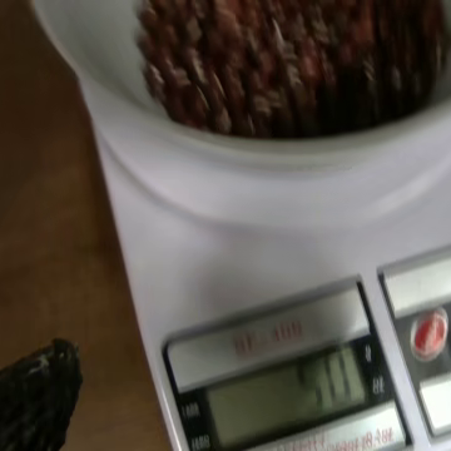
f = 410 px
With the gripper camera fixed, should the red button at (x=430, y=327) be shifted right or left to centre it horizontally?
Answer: left
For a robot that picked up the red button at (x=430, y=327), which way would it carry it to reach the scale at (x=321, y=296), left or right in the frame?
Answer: left
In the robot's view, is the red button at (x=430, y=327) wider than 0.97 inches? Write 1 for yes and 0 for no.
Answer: 0
